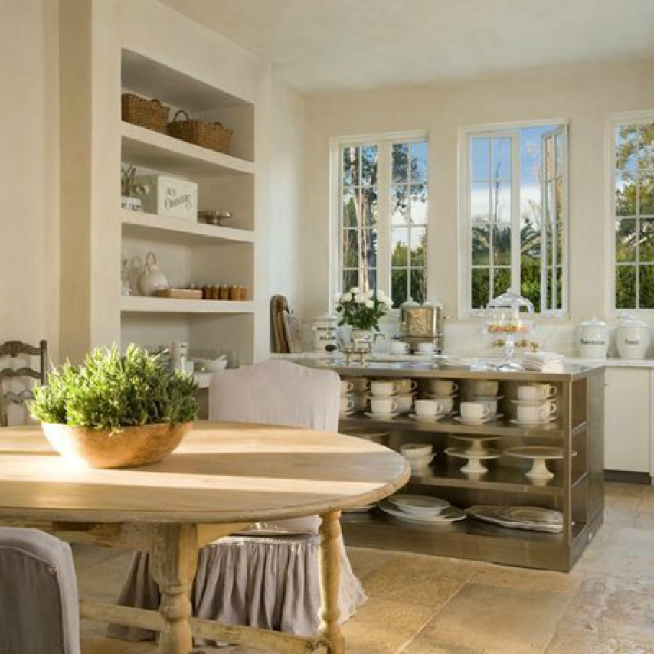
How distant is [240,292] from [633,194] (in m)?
2.89

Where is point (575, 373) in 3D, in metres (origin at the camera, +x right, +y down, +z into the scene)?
(1.05, 0.19, 3.67)

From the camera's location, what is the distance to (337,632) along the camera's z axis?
2338mm

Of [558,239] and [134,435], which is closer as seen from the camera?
[134,435]

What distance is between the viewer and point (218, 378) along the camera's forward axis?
299cm

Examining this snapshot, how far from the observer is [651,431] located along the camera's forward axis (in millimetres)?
5559

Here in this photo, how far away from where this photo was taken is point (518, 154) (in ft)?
21.5

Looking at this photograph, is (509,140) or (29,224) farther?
(509,140)

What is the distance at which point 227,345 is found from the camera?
581 centimetres

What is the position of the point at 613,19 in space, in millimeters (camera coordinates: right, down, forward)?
(1713, -1842, 5207)

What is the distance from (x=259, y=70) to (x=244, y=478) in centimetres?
454

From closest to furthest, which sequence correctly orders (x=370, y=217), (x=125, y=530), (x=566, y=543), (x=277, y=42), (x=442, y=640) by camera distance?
(x=125, y=530) → (x=442, y=640) → (x=566, y=543) → (x=277, y=42) → (x=370, y=217)

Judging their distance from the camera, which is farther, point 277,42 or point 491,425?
point 277,42

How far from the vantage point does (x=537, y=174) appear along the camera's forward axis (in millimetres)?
6496

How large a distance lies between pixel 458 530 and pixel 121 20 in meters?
3.06

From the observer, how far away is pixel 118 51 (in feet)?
14.7

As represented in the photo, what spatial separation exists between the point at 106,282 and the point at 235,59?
1983mm

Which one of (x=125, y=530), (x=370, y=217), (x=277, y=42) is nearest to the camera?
(x=125, y=530)

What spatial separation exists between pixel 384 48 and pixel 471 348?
2.26 meters

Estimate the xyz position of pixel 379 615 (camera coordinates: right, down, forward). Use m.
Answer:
(0.19, 1.02, 3.07)

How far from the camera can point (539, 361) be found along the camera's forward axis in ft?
12.3

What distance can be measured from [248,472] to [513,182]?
5127 millimetres

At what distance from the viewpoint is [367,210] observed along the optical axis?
7004 mm
